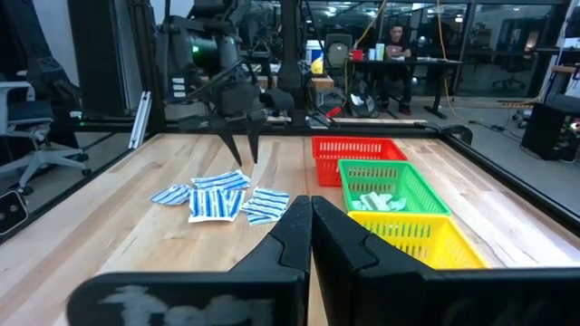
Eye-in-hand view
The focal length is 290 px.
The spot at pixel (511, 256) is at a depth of 13.6 inches.
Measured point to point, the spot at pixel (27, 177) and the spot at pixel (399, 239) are 111.2 inches apart.
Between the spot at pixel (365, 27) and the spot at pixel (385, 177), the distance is 163.2 inches.
